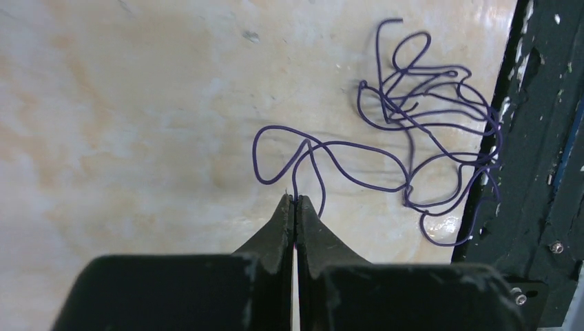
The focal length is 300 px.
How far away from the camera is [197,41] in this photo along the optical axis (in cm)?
15.9

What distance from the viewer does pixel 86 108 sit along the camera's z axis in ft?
0.513

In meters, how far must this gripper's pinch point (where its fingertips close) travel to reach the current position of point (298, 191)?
0.041

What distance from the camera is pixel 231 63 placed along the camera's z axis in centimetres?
16.5

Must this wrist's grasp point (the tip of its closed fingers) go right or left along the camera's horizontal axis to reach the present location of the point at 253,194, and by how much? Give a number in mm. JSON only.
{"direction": "left", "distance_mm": 27}

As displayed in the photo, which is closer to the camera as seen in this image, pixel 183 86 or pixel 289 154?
pixel 183 86

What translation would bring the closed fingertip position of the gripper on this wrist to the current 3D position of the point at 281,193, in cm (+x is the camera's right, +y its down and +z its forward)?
(-1.0, -0.2, 3.9)

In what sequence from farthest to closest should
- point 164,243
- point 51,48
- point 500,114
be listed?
point 500,114 → point 164,243 → point 51,48

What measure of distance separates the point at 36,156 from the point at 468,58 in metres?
0.260

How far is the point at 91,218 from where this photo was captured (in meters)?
0.170

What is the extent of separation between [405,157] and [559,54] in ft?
0.416

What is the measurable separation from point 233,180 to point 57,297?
0.127m

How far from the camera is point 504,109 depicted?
8.01 inches

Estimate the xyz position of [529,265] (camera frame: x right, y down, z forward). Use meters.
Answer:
(0.187, 0.081, 0.237)

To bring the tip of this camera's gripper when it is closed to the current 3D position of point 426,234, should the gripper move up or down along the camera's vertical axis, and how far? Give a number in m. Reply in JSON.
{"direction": "down", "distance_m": 0.031}

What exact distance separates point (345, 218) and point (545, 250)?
0.172m

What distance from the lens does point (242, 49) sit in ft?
0.538

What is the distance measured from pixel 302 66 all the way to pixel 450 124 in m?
0.108

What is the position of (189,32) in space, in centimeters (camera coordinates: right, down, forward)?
(-5.7, -7.0, 15.7)

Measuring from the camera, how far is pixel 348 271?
0.033 metres

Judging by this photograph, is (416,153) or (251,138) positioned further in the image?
(416,153)

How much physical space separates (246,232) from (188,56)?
4.30 inches

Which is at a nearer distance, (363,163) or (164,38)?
(164,38)

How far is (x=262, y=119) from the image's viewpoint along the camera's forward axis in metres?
0.175

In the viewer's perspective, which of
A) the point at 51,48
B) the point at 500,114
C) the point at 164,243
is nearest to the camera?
the point at 51,48

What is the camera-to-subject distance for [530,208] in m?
0.226

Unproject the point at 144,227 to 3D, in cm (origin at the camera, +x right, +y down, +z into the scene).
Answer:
(-9.1, 3.7, 17.7)
